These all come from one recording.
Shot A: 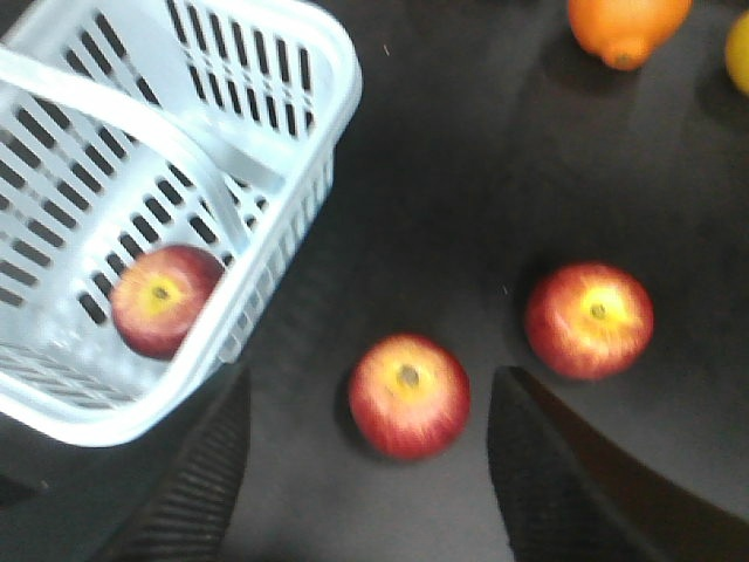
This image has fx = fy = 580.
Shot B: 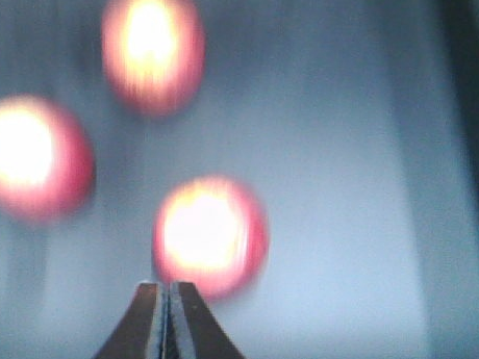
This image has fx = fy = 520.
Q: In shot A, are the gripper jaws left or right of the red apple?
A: Left.
